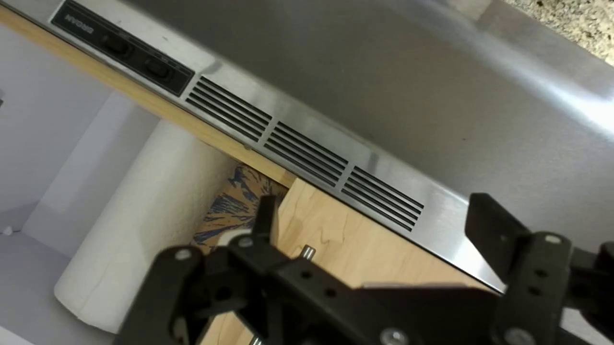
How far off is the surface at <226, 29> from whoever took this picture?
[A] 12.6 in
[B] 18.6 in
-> A
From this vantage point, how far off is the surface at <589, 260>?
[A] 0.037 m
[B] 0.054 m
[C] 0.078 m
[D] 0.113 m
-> D
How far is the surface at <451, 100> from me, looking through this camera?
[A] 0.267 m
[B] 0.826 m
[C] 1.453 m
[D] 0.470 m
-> A
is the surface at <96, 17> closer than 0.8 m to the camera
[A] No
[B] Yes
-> B
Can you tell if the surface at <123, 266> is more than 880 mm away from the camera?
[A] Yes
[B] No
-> B
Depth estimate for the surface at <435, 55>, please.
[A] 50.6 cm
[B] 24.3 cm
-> B
